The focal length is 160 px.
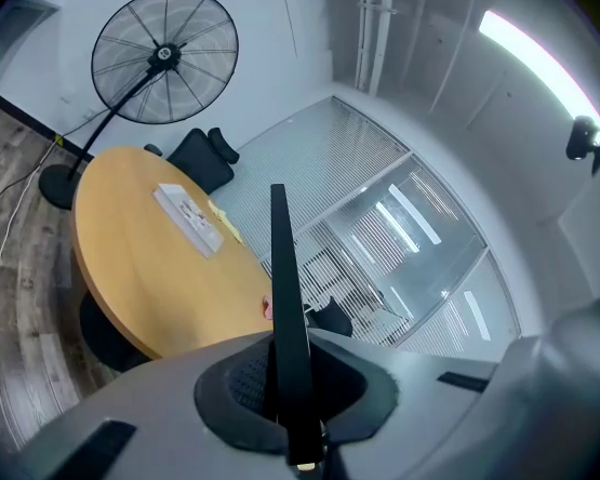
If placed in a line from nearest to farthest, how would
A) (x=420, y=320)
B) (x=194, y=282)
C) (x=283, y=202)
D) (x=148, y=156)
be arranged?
(x=283, y=202) → (x=194, y=282) → (x=148, y=156) → (x=420, y=320)

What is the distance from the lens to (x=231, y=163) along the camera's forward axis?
4.364ft

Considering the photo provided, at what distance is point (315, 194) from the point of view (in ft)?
4.193

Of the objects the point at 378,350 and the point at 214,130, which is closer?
the point at 378,350

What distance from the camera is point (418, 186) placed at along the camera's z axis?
48.76 inches

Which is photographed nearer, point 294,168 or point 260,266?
point 260,266

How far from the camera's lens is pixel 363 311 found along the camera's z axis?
1054 mm

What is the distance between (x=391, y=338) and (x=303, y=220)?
3.582 feet

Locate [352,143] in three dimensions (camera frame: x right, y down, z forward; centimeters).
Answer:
(50.2, -90.8, 138.6)

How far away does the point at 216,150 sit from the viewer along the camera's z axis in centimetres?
121.0

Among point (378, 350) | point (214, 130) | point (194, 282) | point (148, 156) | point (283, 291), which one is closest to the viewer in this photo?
point (378, 350)

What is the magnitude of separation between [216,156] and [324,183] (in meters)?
0.943

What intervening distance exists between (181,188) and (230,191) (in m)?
0.916

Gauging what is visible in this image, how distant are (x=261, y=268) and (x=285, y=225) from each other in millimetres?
949

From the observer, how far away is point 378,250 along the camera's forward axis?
115.1cm

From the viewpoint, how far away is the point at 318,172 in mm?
1330

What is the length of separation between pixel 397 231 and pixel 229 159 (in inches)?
59.86

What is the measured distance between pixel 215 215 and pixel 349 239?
921mm

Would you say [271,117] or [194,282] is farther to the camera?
[271,117]

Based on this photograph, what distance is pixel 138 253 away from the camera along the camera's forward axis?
0.231 metres

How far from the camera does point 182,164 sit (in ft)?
3.387

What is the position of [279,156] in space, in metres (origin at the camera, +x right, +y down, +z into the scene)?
(-0.183, -0.782, 1.421)

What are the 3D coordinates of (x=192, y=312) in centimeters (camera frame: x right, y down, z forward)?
(-22.2, 15.2, 28.0)
